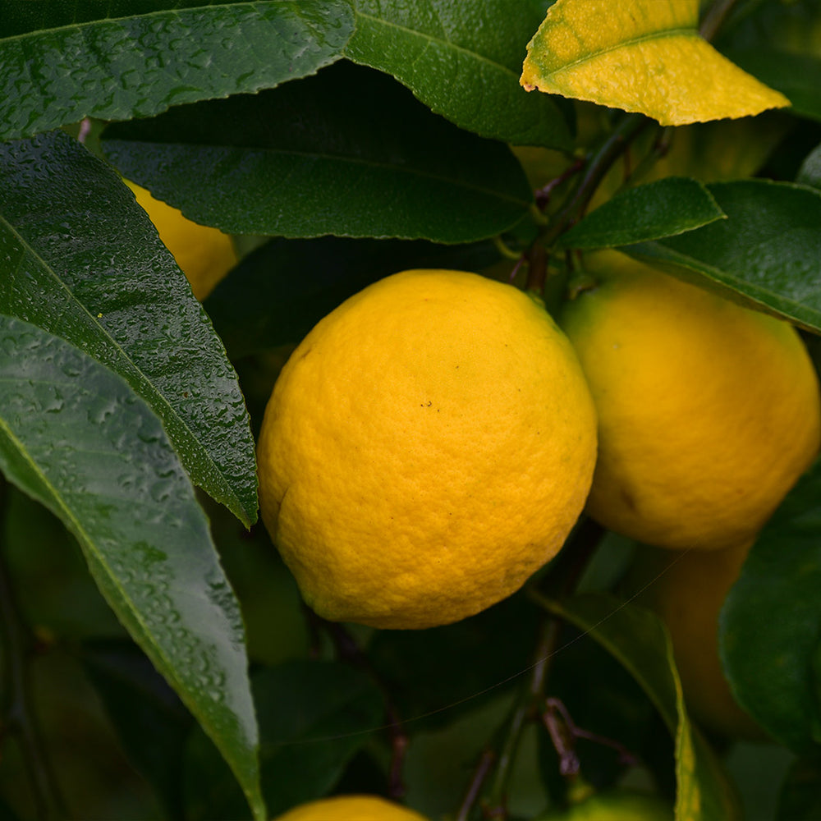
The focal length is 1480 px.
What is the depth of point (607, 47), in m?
0.307
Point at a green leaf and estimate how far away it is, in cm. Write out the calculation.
Position in the image: (323, 163)
Edge pixels: (103, 144), (524, 180)
Span in pixels = √((524 − 103)² + (180 − 144)²) = 423 px
Actual span ≈ 9.4 cm
Depth = focal length × actual span / span in pixels = 1480 × 9.4 / 423 = 32.9 cm
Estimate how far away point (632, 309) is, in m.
0.339
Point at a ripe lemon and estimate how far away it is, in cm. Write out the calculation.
Position in the image: (425, 450)
Edge pixels: (329, 617), (516, 290)
Span in pixels = √((516 − 329)² + (617 − 290)²) = 377 px
Actual span ≈ 7.7 cm
Depth = focal length × actual span / span in pixels = 1480 × 7.7 / 377 = 30.2 cm
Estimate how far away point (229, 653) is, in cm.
25.4
